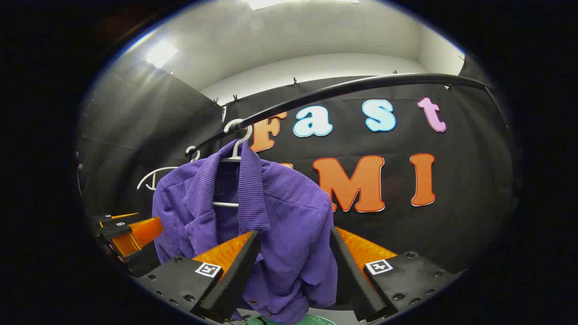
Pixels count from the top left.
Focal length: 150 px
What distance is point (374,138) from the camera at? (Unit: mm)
703
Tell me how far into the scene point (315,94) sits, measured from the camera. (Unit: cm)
19.3
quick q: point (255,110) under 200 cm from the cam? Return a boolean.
true
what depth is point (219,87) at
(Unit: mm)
2187
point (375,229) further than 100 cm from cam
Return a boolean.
false
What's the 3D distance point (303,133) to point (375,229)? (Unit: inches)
29.5
